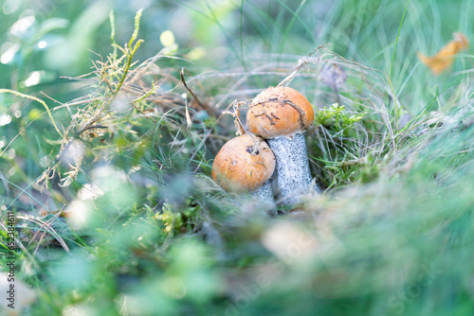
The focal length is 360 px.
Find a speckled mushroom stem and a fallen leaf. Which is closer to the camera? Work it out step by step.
Speckled mushroom stem: at (291, 167), depth: about 27.7 cm
Fallen leaf: at (445, 54), depth: about 33.4 cm
Comparison: 27.7 < 33.4
Closer: speckled mushroom stem
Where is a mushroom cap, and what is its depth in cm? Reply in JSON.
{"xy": [280, 113], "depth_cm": 25.5}
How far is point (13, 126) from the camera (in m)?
0.305
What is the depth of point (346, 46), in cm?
39.7
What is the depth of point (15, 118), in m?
0.305
